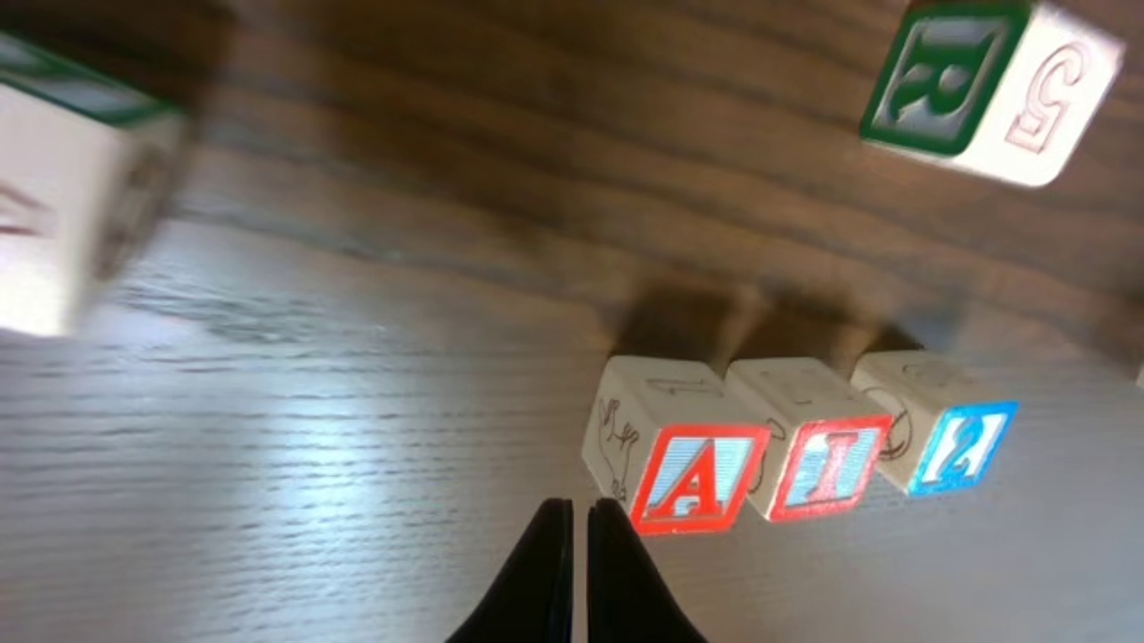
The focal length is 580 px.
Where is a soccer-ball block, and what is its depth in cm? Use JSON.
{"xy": [951, 413], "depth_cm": 14.8}
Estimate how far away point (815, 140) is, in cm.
13.6
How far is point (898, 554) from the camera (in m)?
0.230
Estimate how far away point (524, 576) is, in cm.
6.7
